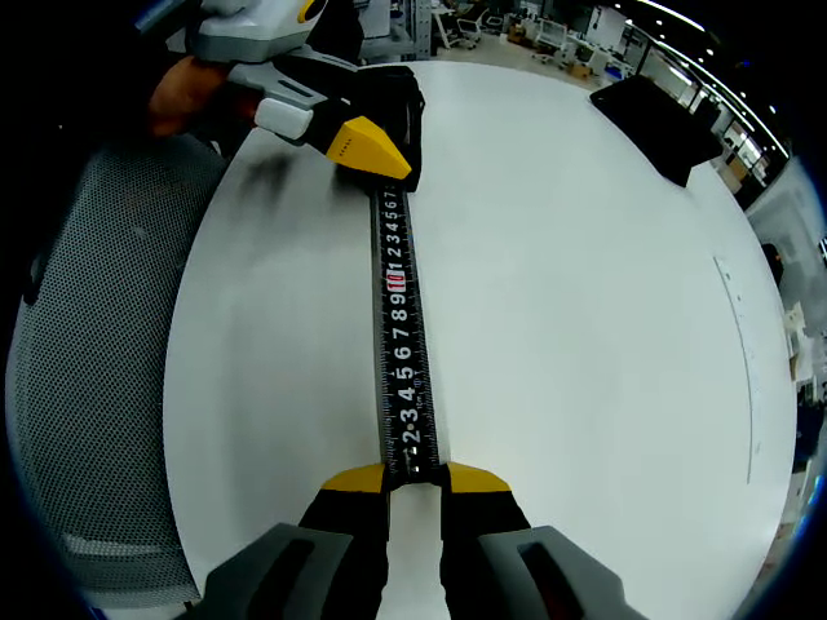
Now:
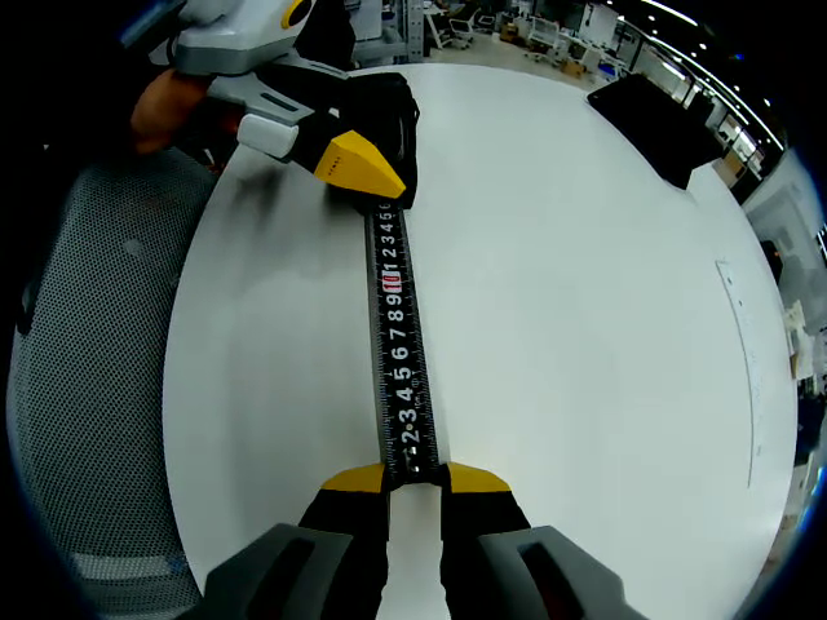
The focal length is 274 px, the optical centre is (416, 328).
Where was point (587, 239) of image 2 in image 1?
[586, 230]
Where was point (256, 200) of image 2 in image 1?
[266, 184]
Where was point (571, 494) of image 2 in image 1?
[569, 477]
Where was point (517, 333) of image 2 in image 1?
[516, 314]
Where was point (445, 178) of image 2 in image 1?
[449, 169]
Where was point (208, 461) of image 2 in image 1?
[206, 436]
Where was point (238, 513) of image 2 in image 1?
[233, 489]
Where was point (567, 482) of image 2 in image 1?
[565, 465]
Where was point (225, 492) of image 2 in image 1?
[221, 468]
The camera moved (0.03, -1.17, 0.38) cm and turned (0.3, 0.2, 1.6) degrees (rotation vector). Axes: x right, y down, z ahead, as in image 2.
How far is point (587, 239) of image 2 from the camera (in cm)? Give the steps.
In image 1: (586, 230)
Lens distortion: too large to triangulate
Estimated depth ≈ 17.0 cm
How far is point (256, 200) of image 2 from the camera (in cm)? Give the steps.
In image 1: (266, 184)
Lens distortion: too large to triangulate
Estimated depth ≈ 18.6 cm
